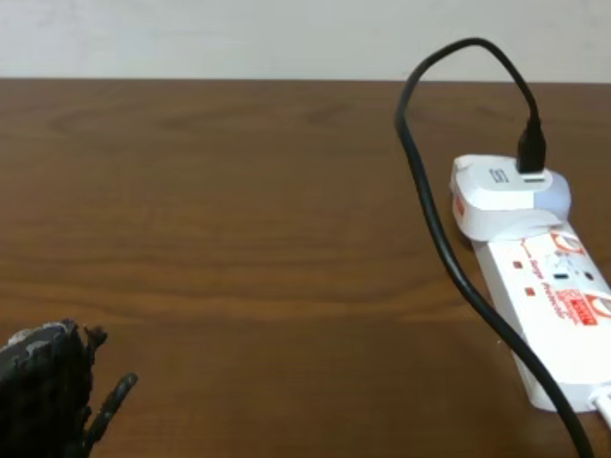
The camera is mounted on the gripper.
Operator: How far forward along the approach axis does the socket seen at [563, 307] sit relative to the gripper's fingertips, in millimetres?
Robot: Approximately 168 mm.
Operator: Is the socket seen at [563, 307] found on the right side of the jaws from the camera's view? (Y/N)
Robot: Y.
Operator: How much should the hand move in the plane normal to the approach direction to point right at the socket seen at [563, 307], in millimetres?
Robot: 108 mm to the right, 118 mm down.
